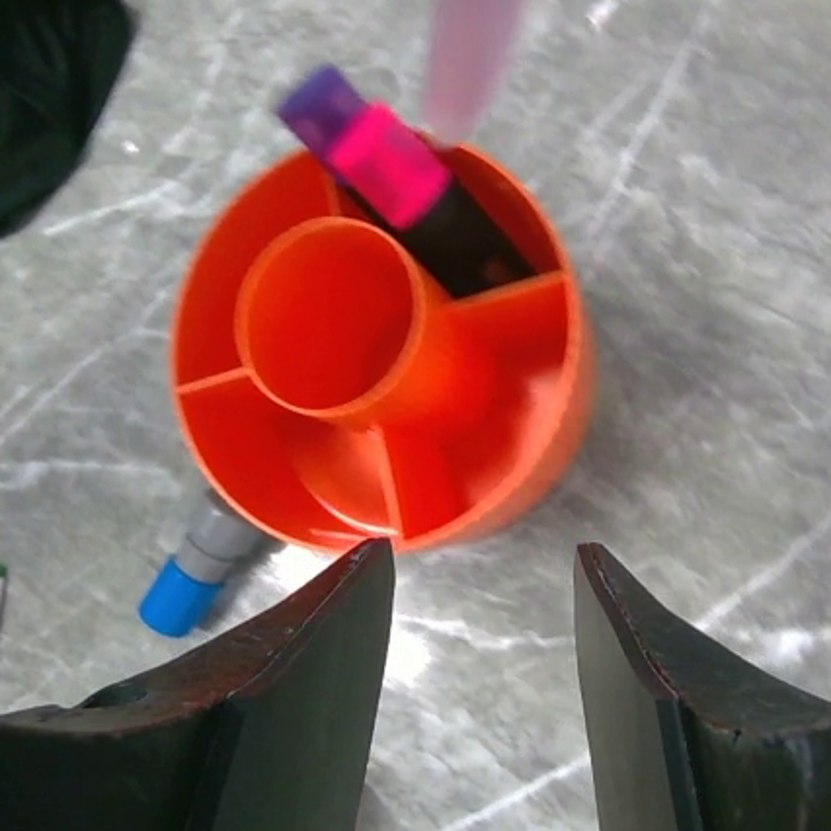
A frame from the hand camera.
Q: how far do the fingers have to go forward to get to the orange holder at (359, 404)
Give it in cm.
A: 8.2
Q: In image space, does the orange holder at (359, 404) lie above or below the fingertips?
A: above
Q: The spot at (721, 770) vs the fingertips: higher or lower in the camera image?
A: lower
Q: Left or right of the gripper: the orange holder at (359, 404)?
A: left
